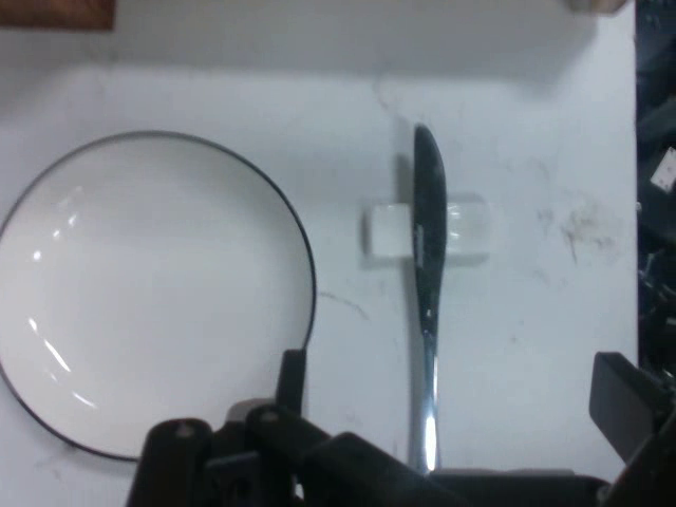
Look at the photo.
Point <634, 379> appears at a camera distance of 15.1 cm.
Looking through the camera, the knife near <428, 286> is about 35.5 cm away.
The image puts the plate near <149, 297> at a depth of 36.8 cm.
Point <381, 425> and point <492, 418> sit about 6.3 cm from each other.
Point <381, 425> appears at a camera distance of 36.3 cm.
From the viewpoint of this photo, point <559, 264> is 37.0 cm away.
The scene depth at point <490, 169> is 37.5 cm.
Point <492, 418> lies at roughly 36.3 cm from the camera.
